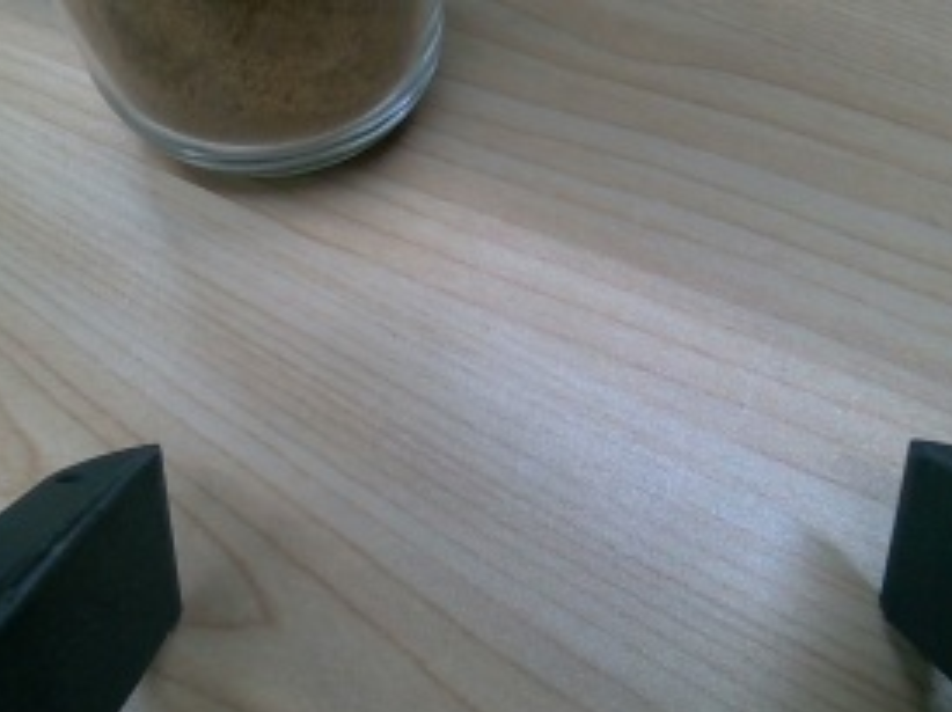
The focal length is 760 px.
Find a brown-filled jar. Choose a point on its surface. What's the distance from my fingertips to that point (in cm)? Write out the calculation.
Where the fingertips would meet: at (517, 460), depth ≈ 11.2 cm
Brown-filled jar: at (251, 71), depth ≈ 8.5 cm
Forward = object depth - fingertip depth = 8.5 - 11.2 = -2.7 cm
Right of the fingertips ≈ -3.2 cm
Down from the fingertips ≈ -4.5 cm
Straight-line distance = sqrt(forward^2 + right^2 + down^2) = sqrt((-2.7)^2 + (-3.2)^2 + (-4.5)^2) = 6.1 cm
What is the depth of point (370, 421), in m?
0.084
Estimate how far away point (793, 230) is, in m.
0.096
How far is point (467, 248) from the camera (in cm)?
9.6
